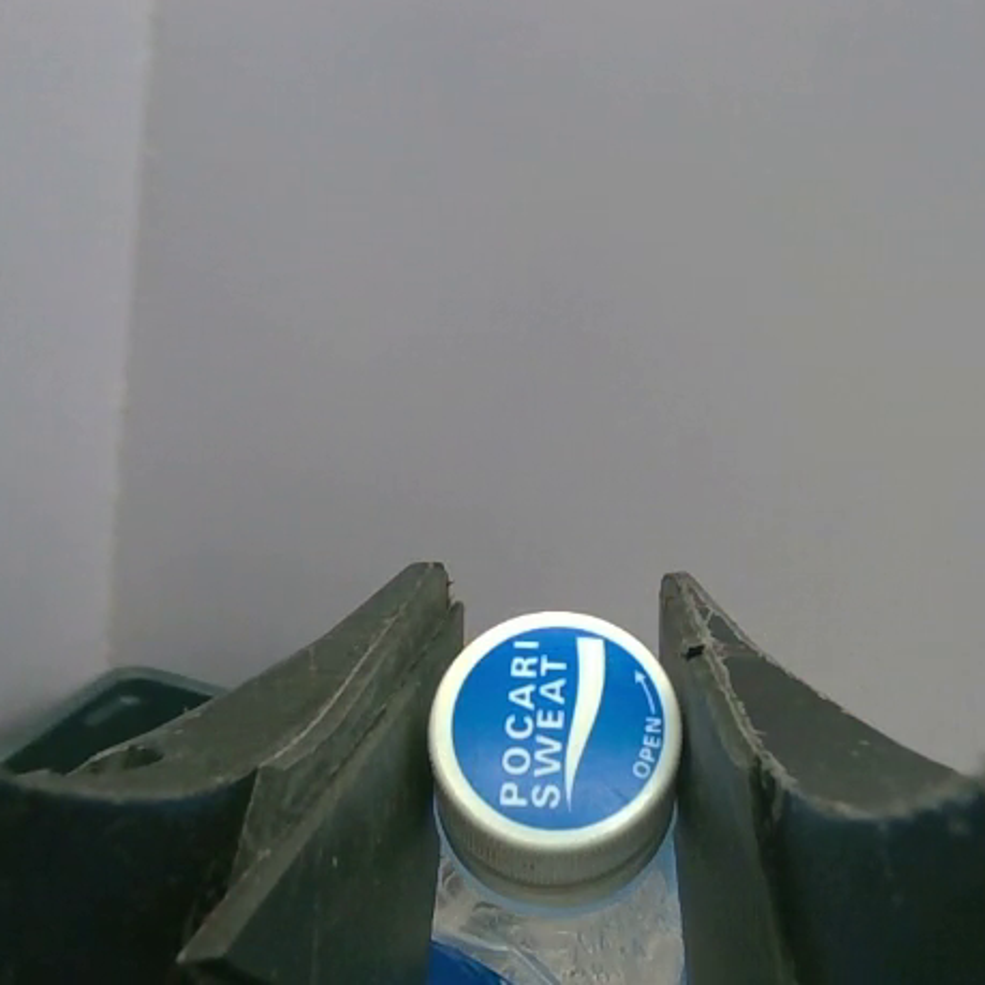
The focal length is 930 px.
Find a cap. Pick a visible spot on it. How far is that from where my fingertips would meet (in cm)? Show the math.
Where the fingertips would meet: pixel (555, 587), depth: about 14.9 cm
Cap: pixel (556, 715), depth: about 10.6 cm
Ahead = object depth - fingertip depth = 10.6 - 14.9 = -4.3 cm
Right of the fingertips: about 0.2 cm
Down from the fingertips: about 1.0 cm
Straight-line distance = sqrt(ahead^2 + right^2 + down^2) = sqrt((-4.3)^2 + 0.2^2 + 1.0^2) = 4.4 cm
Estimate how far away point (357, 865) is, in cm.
8.5
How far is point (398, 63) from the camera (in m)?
0.487
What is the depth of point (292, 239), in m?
0.521
